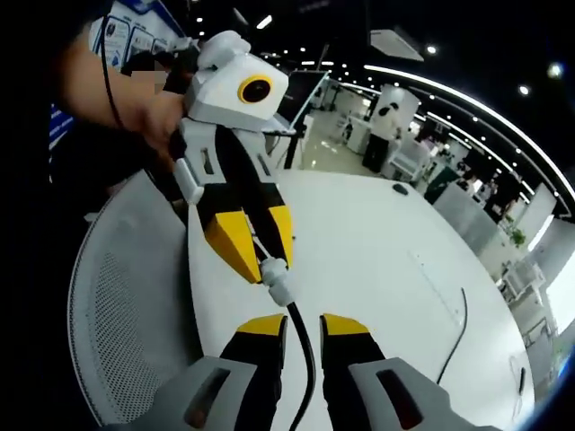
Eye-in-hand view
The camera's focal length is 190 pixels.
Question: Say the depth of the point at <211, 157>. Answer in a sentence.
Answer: By my estimate, the point at <211, 157> is 0.121 metres from the camera.

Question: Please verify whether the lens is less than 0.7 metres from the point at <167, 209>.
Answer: Yes.

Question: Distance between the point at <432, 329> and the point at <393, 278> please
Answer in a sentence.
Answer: The point at <393, 278> lies at a distance from the point at <432, 329> of about 0.176 metres.

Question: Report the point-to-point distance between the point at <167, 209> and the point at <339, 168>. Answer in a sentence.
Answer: Measured in 3D, the distance from the point at <167, 209> to the point at <339, 168> is 2.935 metres.

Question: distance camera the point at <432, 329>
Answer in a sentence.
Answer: The depth of the point at <432, 329> is 0.318 metres.

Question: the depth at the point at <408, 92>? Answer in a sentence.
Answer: The point at <408, 92> has a depth from the camera of 3.689 metres.

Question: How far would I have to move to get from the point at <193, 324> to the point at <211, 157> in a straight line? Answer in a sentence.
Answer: The point at <193, 324> and the point at <211, 157> are 0.265 metres apart.

